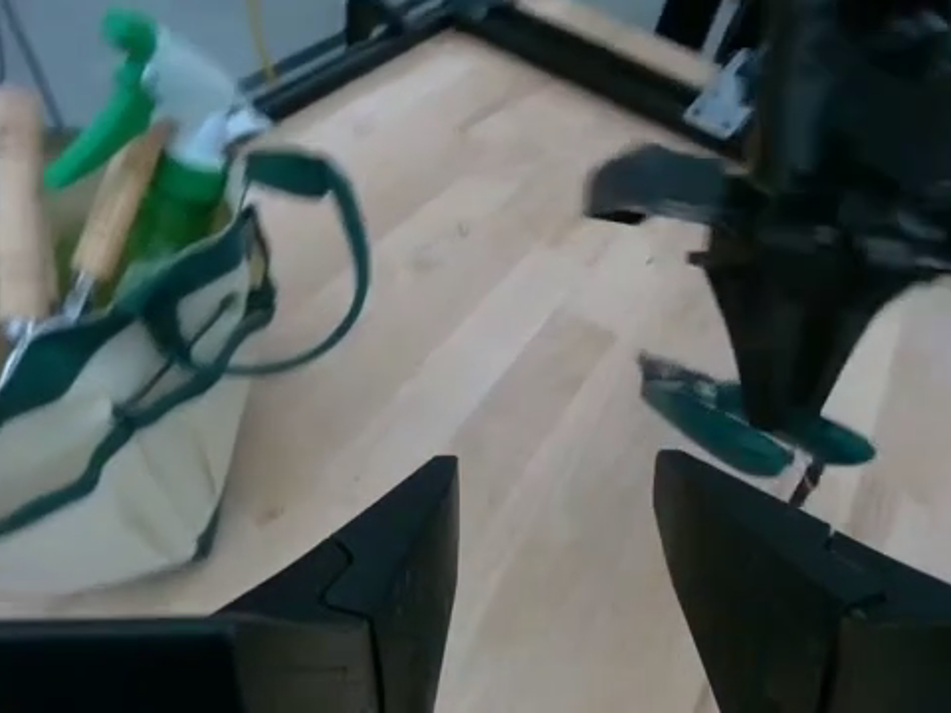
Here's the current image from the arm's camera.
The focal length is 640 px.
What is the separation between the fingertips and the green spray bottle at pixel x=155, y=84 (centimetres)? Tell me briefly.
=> 23.8 cm.
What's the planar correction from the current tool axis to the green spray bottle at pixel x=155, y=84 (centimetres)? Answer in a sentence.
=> It's 14.3 cm left and 7.3 cm up in the gripper's frame.
